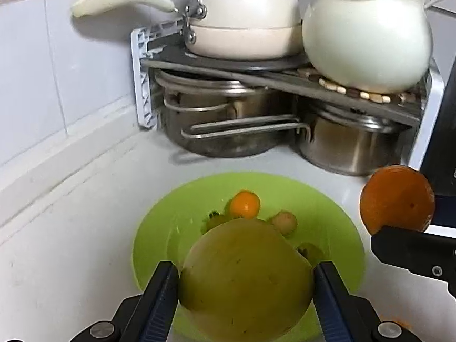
| the large yellow-green fruit at [246, 284]_width (m) | 0.045 |
| the green plate at [333, 229] distance from lens (m) | 0.326 |
| 3D dist the tabletop at [12, 250] to the large yellow-green fruit at [246, 284] (m) | 0.325 |
